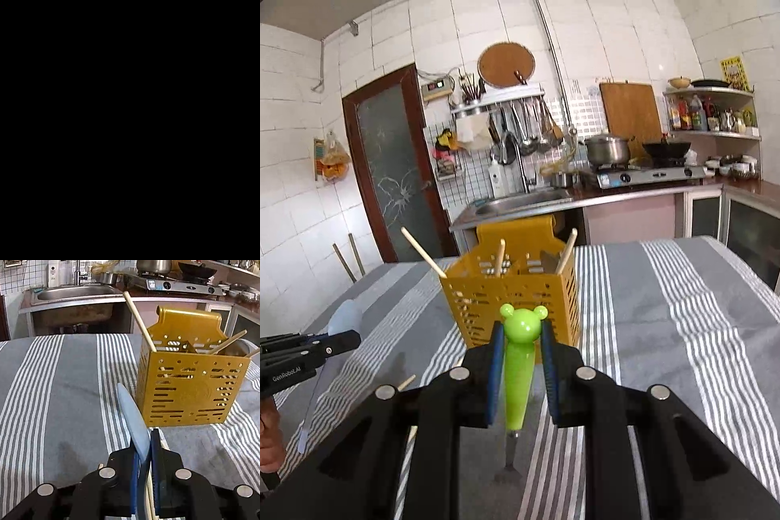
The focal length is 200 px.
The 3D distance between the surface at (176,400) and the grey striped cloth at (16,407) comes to 10 inches.
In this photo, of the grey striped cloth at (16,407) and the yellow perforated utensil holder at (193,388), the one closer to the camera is the yellow perforated utensil holder.
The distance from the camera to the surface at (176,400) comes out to 11 inches.
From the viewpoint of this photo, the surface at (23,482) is 8 inches away.
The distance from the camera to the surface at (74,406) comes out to 12 inches.
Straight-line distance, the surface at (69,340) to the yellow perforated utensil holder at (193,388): 14 inches.
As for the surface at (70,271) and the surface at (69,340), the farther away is the surface at (70,271).
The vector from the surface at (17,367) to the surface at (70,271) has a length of 44 inches.
